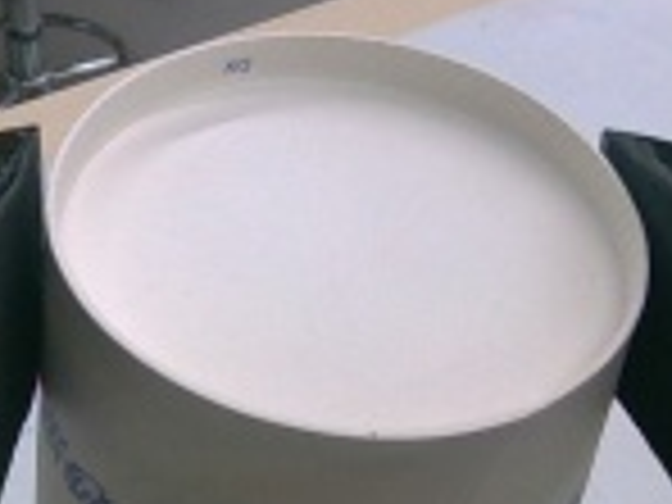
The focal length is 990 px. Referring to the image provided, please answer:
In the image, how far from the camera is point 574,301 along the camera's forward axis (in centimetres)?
9.2

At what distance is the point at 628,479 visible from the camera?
0.313m

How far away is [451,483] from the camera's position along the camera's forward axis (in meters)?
0.080

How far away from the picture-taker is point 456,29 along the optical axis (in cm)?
50.2

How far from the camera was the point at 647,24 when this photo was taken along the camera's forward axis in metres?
0.527

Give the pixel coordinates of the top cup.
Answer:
[338, 252]

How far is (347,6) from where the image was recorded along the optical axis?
0.544 metres
